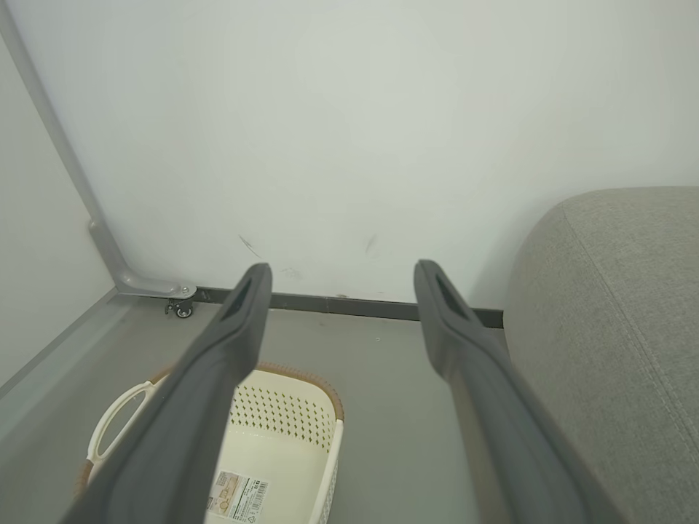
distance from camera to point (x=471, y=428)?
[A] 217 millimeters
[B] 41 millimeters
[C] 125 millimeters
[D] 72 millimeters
[D] 72 millimeters
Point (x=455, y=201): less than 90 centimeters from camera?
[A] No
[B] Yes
[B] Yes
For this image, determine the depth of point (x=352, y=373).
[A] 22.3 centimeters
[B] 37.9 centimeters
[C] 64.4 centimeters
[C] 64.4 centimeters
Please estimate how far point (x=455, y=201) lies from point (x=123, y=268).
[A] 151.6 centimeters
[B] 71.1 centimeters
[B] 71.1 centimeters
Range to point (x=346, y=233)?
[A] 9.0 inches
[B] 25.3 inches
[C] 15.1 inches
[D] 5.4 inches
[B] 25.3 inches
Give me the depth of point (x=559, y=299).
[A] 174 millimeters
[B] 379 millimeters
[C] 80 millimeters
[B] 379 millimeters
